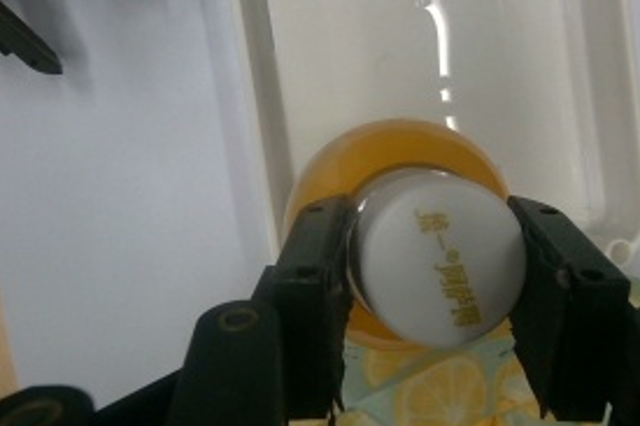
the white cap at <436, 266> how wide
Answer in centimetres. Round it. around 3 centimetres
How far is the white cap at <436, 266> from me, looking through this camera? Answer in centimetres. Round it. around 9 centimetres
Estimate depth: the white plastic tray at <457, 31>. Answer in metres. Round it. around 0.29 metres
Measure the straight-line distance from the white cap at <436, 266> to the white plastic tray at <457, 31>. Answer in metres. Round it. around 0.23 metres
